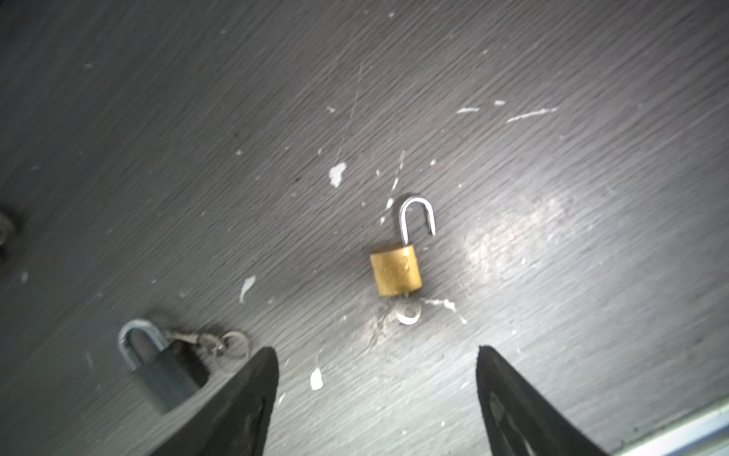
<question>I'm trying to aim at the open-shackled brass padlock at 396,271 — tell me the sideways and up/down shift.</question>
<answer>1.1 centimetres to the right, 1.4 centimetres up.</answer>
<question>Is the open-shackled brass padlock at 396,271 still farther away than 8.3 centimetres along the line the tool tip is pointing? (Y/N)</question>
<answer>N.</answer>
